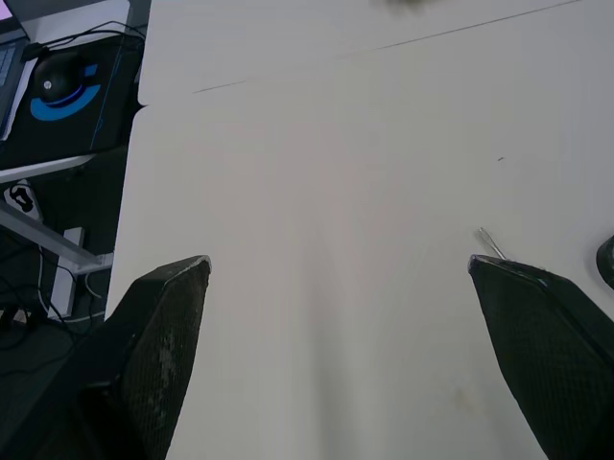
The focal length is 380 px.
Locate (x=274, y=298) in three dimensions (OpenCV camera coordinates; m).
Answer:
(-0.021, 0.044, 0.246)

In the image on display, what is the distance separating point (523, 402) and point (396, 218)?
0.595 feet

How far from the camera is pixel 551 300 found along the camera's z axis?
7.0 cm

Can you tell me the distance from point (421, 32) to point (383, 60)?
0.048m

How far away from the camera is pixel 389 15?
0.361 meters

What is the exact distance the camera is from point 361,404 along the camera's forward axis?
0.204 m

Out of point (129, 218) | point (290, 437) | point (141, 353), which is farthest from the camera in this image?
point (129, 218)

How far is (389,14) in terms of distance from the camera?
36.1 centimetres

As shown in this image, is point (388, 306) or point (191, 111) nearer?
point (388, 306)

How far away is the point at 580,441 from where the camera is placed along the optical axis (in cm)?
6.2

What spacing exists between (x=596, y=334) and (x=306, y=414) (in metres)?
0.176

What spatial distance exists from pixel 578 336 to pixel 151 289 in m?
0.077

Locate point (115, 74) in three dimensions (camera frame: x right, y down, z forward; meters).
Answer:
(-0.302, -0.246, 0.588)

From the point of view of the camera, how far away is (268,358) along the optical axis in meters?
0.227

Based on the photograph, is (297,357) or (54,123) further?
(54,123)

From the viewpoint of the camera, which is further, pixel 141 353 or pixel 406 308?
pixel 406 308

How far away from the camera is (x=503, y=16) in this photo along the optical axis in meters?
0.327

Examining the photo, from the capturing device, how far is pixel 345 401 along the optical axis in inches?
8.13

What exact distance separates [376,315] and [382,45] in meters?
0.252

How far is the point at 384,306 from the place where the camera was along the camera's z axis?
226 mm

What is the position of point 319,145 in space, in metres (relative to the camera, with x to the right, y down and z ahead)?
(0.010, -0.068, 0.301)

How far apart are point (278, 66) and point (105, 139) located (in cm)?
30.0

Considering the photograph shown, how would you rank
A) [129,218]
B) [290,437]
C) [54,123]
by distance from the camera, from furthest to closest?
[54,123]
[129,218]
[290,437]
